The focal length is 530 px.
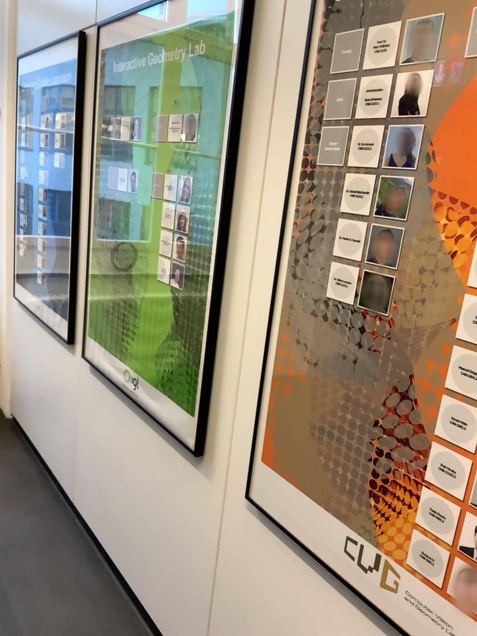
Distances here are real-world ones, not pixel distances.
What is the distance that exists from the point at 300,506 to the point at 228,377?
15.5 inches

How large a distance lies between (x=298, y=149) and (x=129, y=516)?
5.03ft

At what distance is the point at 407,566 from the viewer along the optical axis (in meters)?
0.98

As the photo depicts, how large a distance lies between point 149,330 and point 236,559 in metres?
0.75

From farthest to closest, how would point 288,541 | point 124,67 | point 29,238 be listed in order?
point 29,238
point 124,67
point 288,541

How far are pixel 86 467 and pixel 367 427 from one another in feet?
5.57

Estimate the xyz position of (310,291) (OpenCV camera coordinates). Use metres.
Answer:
(0.16, -0.04, 1.16)

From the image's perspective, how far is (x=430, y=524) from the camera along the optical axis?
37.0 inches

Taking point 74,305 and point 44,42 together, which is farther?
point 44,42

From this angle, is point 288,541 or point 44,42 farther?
point 44,42

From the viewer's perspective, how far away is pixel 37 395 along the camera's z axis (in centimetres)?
294

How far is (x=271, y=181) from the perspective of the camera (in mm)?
1276

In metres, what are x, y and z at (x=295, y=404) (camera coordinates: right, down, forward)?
(0.13, 0.21, 1.21)

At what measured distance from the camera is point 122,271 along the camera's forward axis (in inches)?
75.3

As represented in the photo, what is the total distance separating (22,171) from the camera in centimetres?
285

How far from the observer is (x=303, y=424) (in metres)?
1.20

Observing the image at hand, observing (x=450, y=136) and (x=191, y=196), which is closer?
(x=450, y=136)

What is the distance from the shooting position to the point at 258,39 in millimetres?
1280

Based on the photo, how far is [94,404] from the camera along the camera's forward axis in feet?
7.39

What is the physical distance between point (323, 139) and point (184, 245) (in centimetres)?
60

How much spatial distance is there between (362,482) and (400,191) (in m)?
0.57

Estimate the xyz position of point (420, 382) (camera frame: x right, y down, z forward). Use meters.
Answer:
(0.32, 0.13, 0.94)

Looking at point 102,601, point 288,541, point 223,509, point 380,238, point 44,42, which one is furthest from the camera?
point 44,42
